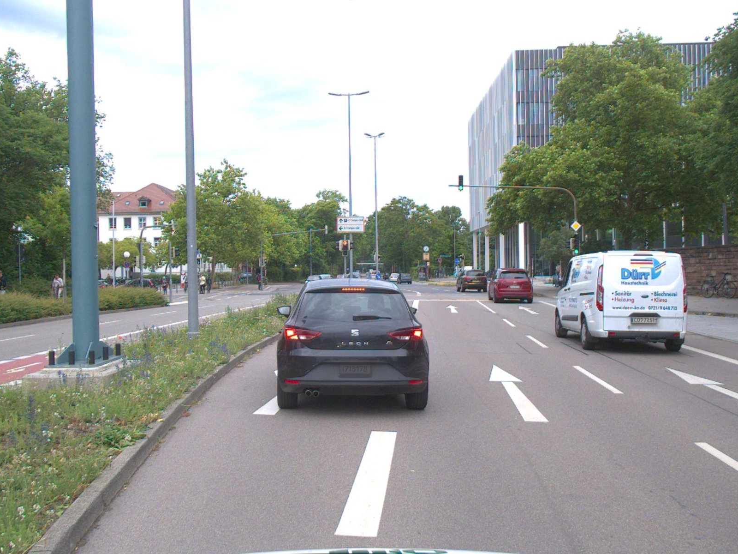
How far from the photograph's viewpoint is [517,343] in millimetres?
16776

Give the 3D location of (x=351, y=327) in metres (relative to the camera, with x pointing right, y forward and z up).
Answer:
(-0.18, 7.56, -0.48)

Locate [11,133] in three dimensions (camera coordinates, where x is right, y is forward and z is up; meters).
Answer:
(-18.83, 38.68, 7.21)

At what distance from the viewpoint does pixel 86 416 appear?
22.7 feet

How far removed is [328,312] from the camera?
25.0 feet

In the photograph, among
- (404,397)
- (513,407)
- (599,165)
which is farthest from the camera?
(599,165)

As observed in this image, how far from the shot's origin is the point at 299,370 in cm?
763

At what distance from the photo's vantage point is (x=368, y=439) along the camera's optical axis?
720cm

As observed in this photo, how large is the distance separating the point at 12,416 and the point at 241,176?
241 ft

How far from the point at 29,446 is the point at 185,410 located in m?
2.44

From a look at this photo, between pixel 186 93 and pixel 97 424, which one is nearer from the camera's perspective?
pixel 97 424

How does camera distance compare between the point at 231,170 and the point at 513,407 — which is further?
the point at 231,170

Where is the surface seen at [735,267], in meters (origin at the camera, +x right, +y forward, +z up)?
(16.00, 32.93, 0.41)

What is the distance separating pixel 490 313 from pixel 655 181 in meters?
21.9

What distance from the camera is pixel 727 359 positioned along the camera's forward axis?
1417 cm

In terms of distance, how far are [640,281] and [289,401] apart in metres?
9.17

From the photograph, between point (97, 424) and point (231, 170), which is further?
point (231, 170)

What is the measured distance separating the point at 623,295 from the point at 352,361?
28.6 ft

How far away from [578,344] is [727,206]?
1441 inches

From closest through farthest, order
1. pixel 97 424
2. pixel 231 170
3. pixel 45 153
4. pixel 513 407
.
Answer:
pixel 97 424, pixel 513 407, pixel 45 153, pixel 231 170

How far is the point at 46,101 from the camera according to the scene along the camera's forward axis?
4827cm

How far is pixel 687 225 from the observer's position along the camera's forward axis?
4808 cm

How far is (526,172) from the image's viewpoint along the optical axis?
152ft
